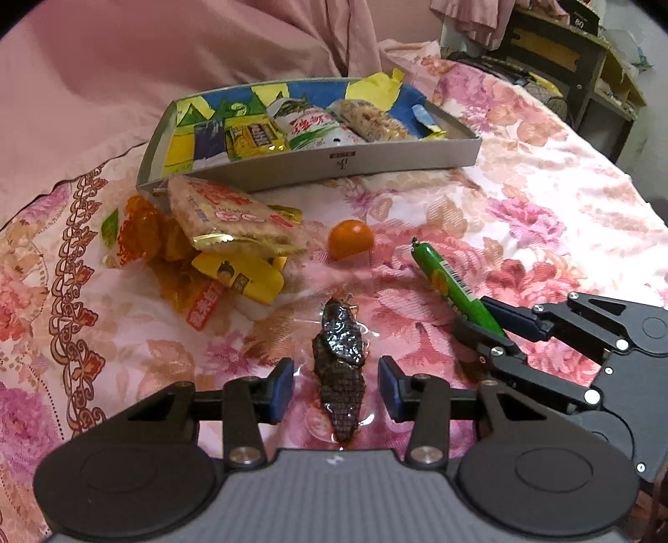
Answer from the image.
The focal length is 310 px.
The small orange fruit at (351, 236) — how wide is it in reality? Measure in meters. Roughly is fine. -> 0.03 meters
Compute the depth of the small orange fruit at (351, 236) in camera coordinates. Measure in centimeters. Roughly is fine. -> 22 centimeters
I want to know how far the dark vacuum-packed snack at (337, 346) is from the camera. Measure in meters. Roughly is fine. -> 0.15 meters
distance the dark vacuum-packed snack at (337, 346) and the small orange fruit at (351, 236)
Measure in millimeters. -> 93 millimeters
